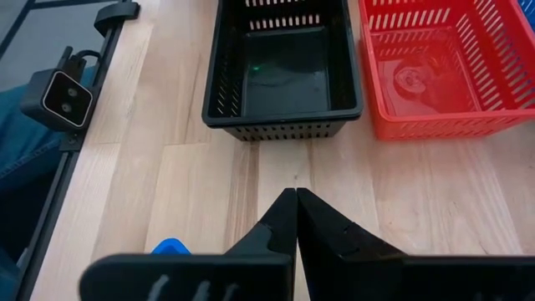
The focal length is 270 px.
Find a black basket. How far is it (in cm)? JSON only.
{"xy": [283, 67], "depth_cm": 26.9}
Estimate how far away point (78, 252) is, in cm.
22.9
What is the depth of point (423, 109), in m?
0.23
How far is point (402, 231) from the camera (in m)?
0.20
